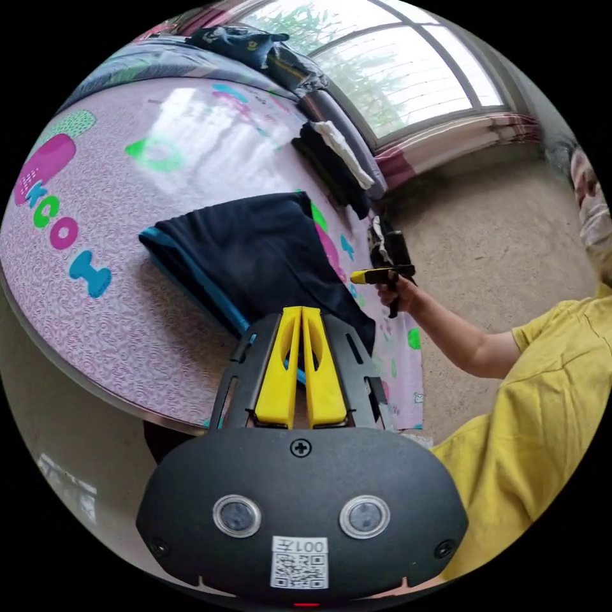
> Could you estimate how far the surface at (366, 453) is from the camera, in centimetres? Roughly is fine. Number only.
4
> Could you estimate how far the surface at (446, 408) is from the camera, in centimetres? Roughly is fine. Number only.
72
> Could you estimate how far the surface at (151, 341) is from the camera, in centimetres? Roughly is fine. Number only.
14
